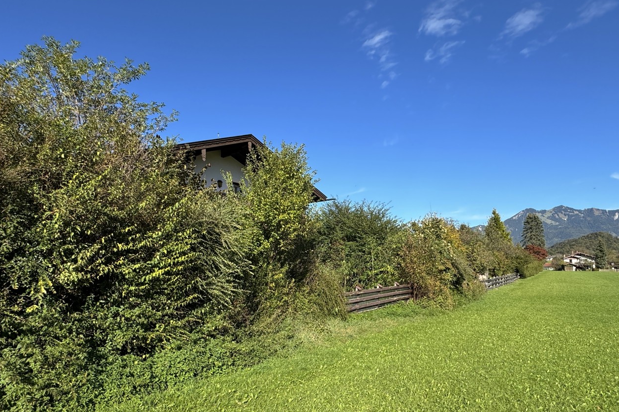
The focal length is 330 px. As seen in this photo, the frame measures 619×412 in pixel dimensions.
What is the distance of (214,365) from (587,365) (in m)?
6.86

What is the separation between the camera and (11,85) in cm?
546

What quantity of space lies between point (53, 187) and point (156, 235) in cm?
150

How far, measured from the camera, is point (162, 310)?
207 inches

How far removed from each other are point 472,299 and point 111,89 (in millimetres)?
17091

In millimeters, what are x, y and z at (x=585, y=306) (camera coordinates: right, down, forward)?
(11941, 4383, 14176)

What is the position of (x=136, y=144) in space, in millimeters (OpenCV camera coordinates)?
(-3293, -1146, 6333)

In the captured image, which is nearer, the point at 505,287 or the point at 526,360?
the point at 526,360

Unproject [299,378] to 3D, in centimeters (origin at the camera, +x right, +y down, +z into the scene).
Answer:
(-17, 296, 553)

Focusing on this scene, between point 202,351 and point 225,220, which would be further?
point 225,220

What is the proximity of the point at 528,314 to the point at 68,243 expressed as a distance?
14.3m

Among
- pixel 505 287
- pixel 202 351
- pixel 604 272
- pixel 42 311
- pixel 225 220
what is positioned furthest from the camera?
pixel 604 272

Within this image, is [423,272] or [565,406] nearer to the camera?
[565,406]

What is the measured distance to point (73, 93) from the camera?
8.43 metres

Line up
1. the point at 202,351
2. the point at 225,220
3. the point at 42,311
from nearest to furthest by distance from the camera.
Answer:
the point at 42,311, the point at 202,351, the point at 225,220

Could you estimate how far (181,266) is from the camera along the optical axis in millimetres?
5479

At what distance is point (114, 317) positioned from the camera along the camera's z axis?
188 inches

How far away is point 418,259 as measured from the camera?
547 inches

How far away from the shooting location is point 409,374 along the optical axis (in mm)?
5675

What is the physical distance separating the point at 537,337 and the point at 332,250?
26.3 feet

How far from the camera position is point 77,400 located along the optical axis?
4083 mm

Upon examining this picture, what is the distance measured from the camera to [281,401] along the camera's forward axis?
4631 mm

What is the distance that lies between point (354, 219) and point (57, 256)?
40.1 ft
